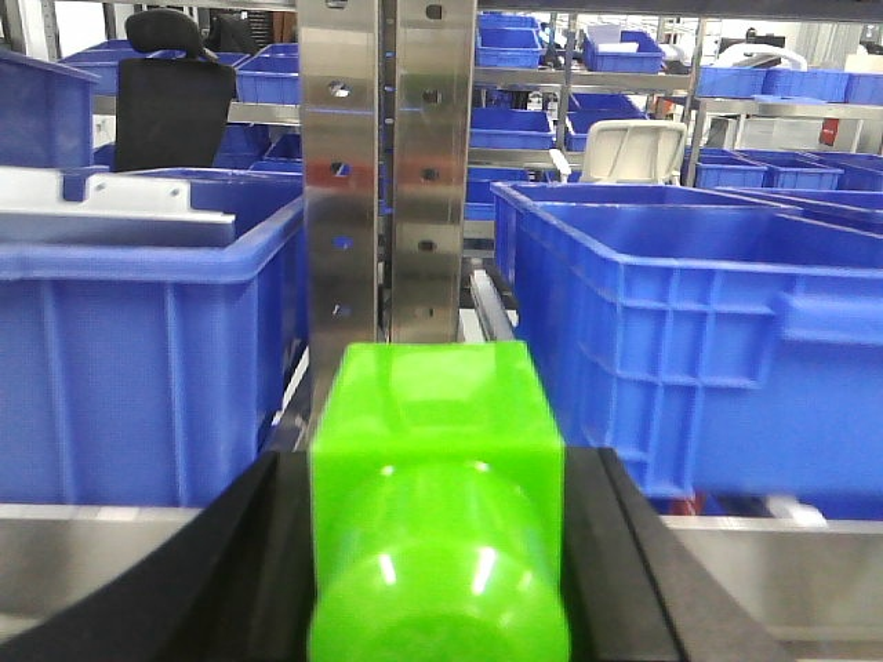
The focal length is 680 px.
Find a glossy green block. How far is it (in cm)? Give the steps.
Position in the image: (436, 451)
Opposite edges: (313, 502), (560, 502)
Size in the image = 560 − 313 = 247 px
True size ≈ 3.3 cm
Depth = focal length × true size / size in the image = 680 × 3.3 / 247 = 9.1 cm
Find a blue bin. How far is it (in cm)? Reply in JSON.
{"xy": [148, 357], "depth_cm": 39.5}
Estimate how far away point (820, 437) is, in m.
0.457
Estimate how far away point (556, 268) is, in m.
0.500
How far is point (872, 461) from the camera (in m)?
0.463
